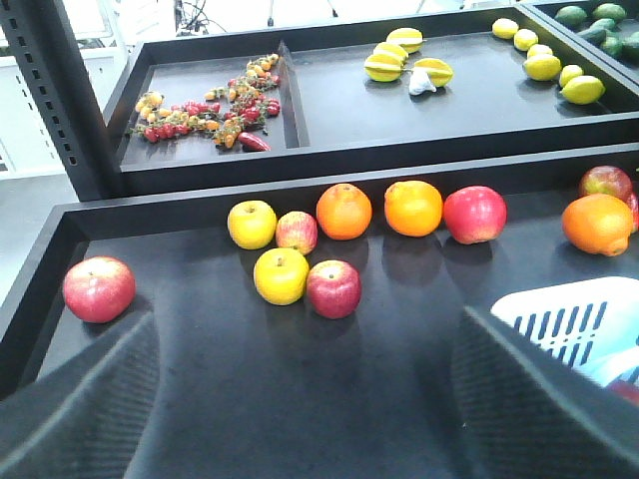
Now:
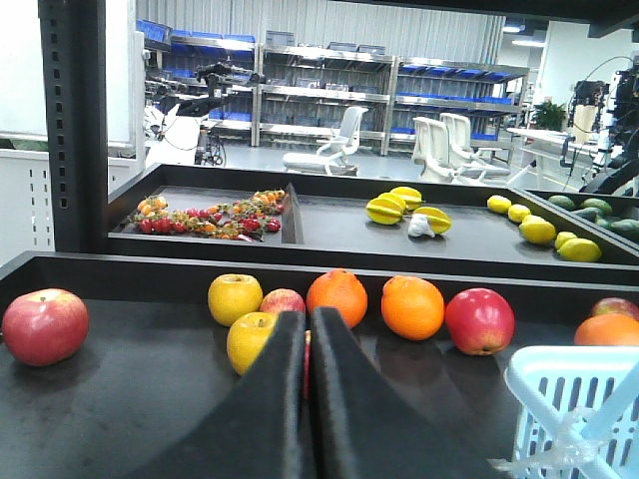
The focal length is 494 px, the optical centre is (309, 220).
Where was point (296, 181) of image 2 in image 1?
[287, 37]
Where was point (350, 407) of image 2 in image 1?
on the gripper
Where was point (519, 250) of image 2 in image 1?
[522, 94]
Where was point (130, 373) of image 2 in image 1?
[180, 315]
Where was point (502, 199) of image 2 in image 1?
[508, 23]
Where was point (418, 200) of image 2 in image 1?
[419, 40]
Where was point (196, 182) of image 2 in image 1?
[184, 56]
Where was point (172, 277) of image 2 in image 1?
[191, 209]
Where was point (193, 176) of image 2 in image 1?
[180, 51]
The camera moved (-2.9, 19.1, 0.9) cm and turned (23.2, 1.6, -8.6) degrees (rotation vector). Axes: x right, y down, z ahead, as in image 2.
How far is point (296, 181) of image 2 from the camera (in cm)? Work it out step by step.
In image 1: (287, 37)
Lens distortion: small
Without the rotation = (287, 37) rotated by (-23.2, -1.6, 8.6) degrees = (286, 242)
Shift in y = 242 − 181 = 61 px
Pixels from centre = 242 − 220 = 22 px
Depth = (focal length × move down − pixels from centre × move ahead) / shift = (494 × 19.1 − 22 × 0.9) / 61 = (9435.4 − 19.8) / 61 = 9415.6 / 61 = 154.4 cm
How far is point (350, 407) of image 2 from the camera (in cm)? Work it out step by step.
In image 1: it moves with the camera, so can't triangulate
Estimated depth ≈ 7.7 cm
